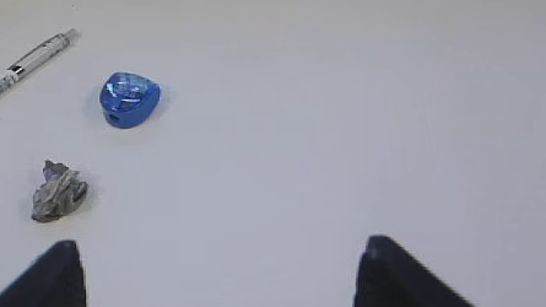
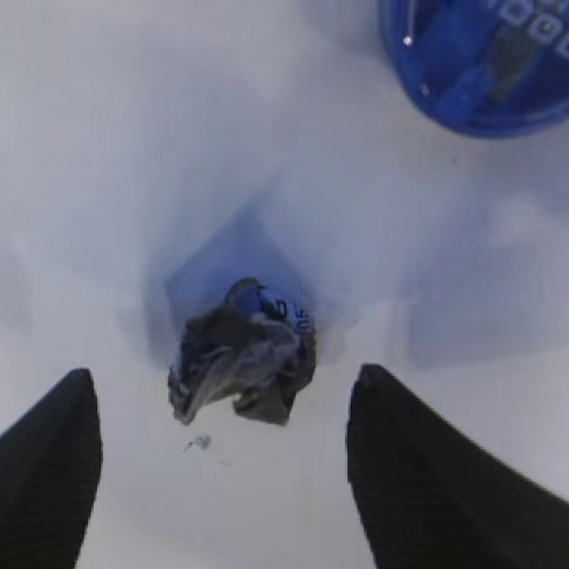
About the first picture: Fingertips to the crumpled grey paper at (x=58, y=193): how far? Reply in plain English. Measured at the fingertips, my distance to the crumpled grey paper at (x=58, y=193) is 26.9 cm.
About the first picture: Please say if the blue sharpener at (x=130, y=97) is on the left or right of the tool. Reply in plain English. Relative to the gripper, the blue sharpener at (x=130, y=97) is on the left.
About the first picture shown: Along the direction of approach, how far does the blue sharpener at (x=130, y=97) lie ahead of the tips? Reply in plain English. Only counting the approach direction, the blue sharpener at (x=130, y=97) is forward of the fingertip plane by 28.7 cm.
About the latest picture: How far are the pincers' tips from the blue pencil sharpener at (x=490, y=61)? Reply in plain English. Distance from the fingertips to the blue pencil sharpener at (x=490, y=61): 7.7 cm.
